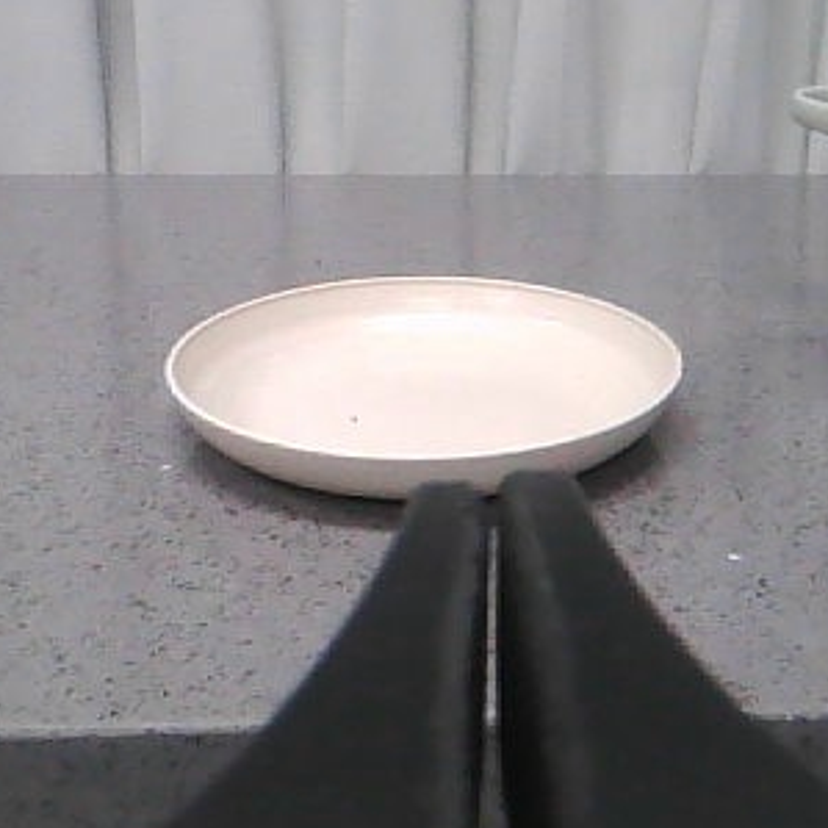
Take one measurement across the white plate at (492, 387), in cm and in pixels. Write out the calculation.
Physical span ≈ 18.9 cm
Opposite edges: (170, 387), (674, 387)
Span in pixels = 674 - 170 = 504 px
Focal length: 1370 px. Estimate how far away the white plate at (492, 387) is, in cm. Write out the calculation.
Depth = focal length * physical span / span in pixels = 1370 * 18.9 / 504 = 51.4 cm
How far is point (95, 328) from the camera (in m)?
0.642
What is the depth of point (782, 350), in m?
0.619
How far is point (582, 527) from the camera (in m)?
0.103
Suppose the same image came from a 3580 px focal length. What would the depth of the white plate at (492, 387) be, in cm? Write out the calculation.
Depth = focal length * physical span / span in pixels = 3580 * 18.9 / 504 = 134.2 cm
